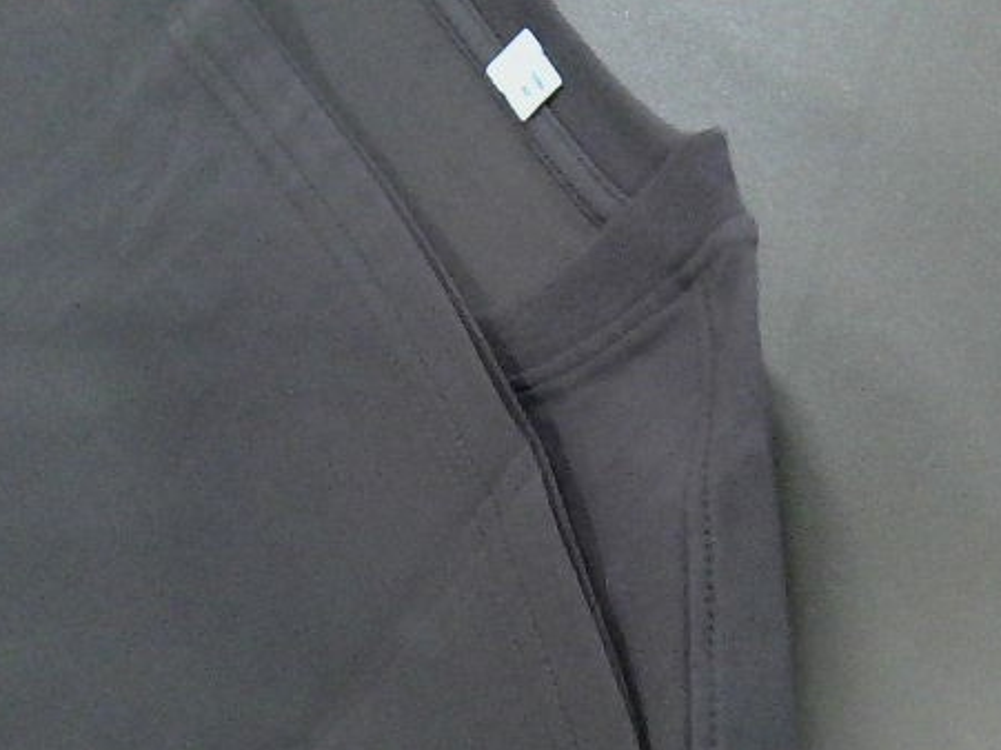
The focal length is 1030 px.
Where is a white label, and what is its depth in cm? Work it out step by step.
Location: (518, 72)
Opposite edges: (505, 94), (544, 54)
Span in the image = √((544 - 505)² + (94 - 54)²) = 56 px
True span ≈ 1.3 cm
Depth = focal length × true span / span in the image = 1030 × 1.3 / 56 = 23.9 cm
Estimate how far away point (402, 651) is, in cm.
24.1
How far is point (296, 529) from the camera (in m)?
0.254
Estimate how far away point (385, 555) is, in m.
0.246
